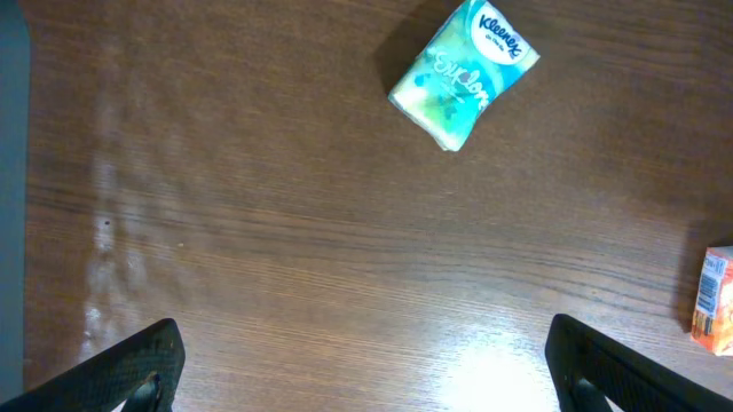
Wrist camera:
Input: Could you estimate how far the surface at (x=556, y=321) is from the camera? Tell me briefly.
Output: The depth is 93 mm.
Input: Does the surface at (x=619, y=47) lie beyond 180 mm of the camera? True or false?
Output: True.
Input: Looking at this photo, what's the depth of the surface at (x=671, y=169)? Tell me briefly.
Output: The camera is 257 mm from the surface at (x=671, y=169).
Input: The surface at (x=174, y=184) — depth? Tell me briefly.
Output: Around 250 mm.
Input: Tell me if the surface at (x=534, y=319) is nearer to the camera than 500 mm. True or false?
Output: True.
